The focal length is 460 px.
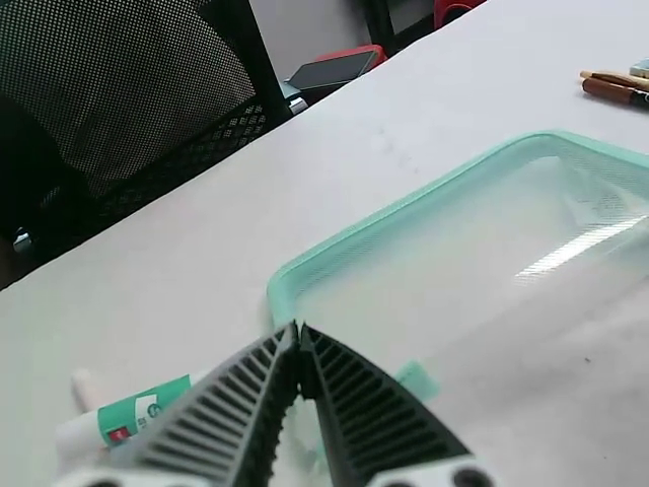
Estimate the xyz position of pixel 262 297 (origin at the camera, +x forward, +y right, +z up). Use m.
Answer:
(0.307, -0.035, -0.040)

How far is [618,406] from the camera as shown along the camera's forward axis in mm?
183

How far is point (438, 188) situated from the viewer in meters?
0.305

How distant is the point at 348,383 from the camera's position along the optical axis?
10.4 cm

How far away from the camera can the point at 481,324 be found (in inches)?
8.98

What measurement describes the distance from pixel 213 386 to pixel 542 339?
17.0cm

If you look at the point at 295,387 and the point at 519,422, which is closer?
the point at 295,387

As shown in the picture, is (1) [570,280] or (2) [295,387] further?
(1) [570,280]

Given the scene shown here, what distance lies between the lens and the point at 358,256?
0.287 meters

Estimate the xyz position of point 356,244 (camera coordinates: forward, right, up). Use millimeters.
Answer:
(295, 27, -3)

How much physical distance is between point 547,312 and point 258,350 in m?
0.165

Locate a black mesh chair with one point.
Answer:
[123,91]

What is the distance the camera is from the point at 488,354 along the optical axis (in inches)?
8.46

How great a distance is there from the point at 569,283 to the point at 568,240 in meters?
0.030

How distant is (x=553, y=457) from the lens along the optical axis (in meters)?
0.178

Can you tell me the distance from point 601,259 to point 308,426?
170mm

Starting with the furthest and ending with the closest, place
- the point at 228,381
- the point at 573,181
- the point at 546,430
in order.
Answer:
1. the point at 573,181
2. the point at 546,430
3. the point at 228,381

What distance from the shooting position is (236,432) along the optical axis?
89mm
